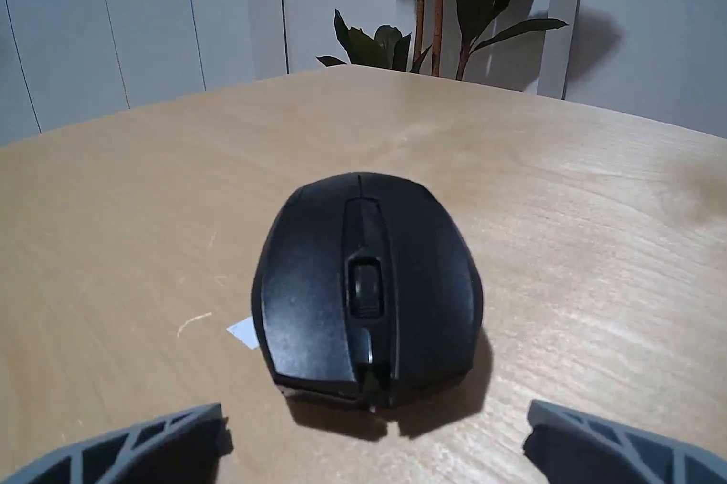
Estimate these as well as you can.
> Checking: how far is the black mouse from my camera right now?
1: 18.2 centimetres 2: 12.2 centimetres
2
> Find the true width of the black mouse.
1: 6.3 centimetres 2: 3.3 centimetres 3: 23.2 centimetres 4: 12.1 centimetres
1
